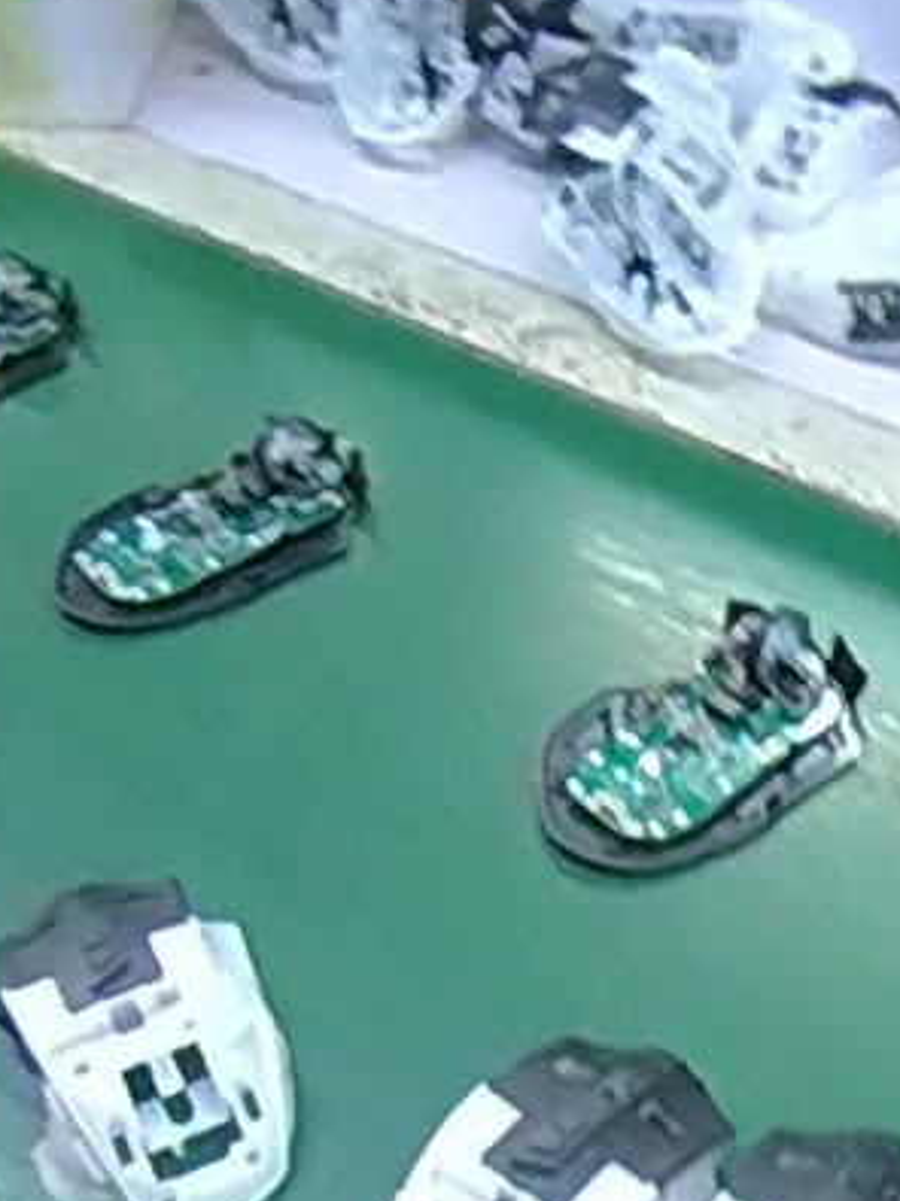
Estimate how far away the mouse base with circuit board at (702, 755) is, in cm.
57.6
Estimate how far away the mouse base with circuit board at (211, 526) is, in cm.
64.1
